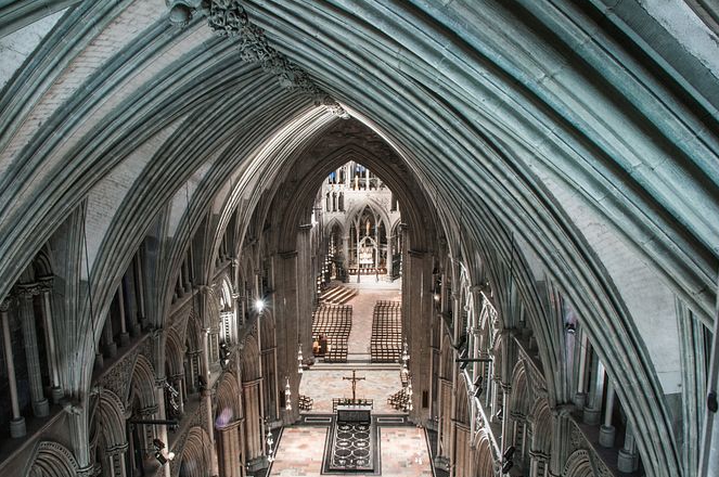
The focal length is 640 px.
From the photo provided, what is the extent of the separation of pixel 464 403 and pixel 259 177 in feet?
33.3

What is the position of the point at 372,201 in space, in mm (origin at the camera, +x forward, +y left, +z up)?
(46649, -943, 2719)

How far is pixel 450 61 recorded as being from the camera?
4790 mm

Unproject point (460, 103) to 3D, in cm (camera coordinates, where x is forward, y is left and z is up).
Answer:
(576, -90, 121)

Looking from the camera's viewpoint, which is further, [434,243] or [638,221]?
[434,243]

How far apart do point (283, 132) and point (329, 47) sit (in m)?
12.6

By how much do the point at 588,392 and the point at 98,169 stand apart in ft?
28.8

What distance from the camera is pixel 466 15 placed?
4.10 meters

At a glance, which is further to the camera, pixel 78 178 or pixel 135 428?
pixel 135 428

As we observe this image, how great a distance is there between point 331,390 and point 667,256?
27.7 meters

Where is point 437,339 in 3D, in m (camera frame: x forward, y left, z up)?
(26.98, -3.27, -4.24)

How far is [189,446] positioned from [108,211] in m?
8.49

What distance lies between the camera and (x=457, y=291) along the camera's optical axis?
21404mm

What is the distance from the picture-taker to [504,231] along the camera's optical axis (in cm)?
1120

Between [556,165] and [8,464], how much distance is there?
9.49m

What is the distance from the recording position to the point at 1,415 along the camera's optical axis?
10.4 metres

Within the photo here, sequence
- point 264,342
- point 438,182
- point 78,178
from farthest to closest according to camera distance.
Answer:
point 264,342 > point 438,182 > point 78,178

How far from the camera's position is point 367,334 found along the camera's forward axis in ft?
121

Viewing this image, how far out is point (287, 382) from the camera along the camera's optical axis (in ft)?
94.4

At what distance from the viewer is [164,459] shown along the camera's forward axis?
49.1 feet

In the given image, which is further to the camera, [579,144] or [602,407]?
[602,407]

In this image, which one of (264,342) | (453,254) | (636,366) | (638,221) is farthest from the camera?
(264,342)

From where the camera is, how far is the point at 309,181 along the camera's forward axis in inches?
1086
